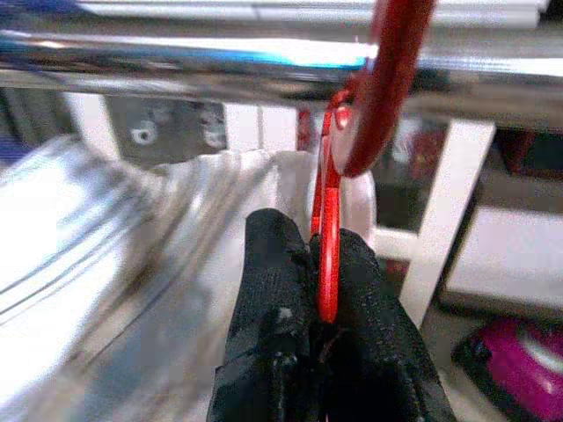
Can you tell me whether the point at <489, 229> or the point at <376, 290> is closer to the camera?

The point at <376, 290>.

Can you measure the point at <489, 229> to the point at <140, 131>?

0.740 metres.

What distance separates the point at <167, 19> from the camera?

0.109 metres.

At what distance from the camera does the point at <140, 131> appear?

0.787 metres.

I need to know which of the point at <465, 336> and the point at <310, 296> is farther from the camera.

The point at <465, 336>.

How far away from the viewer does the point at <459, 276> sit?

0.745 metres.

